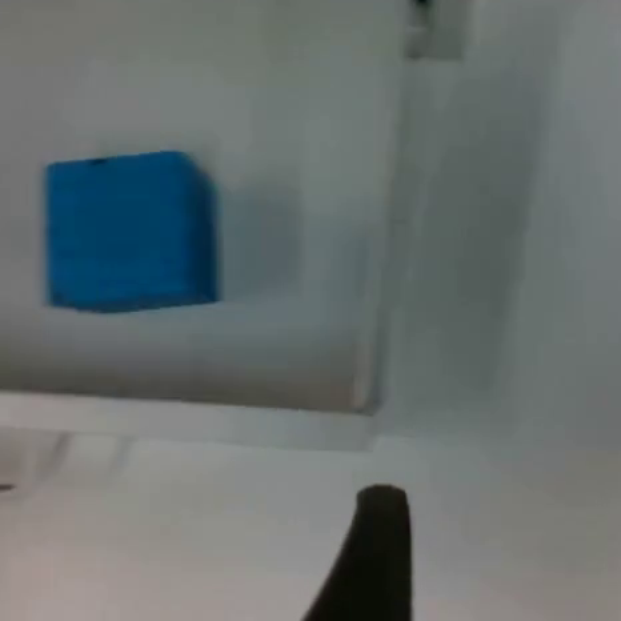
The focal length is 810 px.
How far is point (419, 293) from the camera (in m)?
0.339
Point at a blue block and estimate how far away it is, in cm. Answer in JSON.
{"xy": [131, 224], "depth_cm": 28.2}
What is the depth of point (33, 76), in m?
0.373
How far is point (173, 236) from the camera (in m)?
0.281
